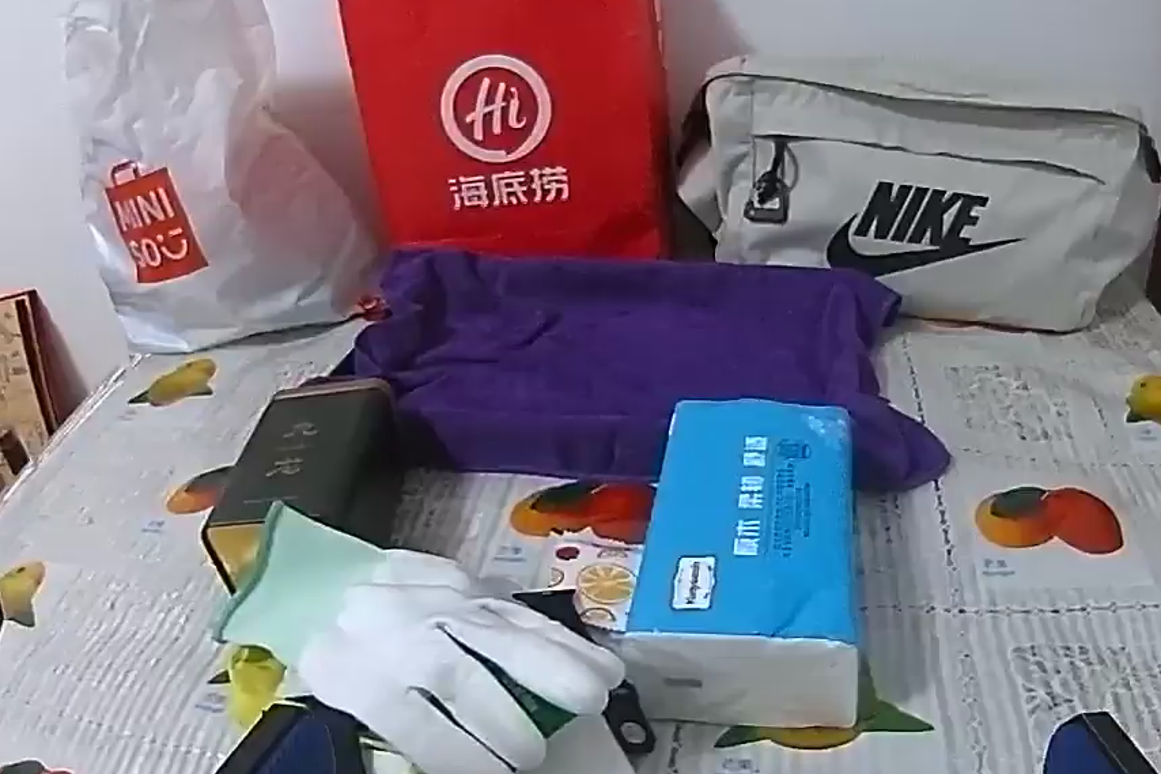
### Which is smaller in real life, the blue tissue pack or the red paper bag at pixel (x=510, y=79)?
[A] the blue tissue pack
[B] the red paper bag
[A] the blue tissue pack

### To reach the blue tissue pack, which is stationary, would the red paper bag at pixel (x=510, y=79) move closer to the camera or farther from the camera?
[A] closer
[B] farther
[A] closer

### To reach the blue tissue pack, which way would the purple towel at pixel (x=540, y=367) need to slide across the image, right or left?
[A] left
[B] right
[B] right

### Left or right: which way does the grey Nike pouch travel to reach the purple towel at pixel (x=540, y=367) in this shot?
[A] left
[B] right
[A] left

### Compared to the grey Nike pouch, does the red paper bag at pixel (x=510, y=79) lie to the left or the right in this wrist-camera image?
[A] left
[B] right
[A] left

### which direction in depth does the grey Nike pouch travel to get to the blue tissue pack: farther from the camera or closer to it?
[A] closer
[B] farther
[A] closer

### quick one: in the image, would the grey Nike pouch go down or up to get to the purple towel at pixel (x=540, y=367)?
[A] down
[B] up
[A] down

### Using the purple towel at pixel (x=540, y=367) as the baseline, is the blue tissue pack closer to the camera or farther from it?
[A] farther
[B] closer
[B] closer

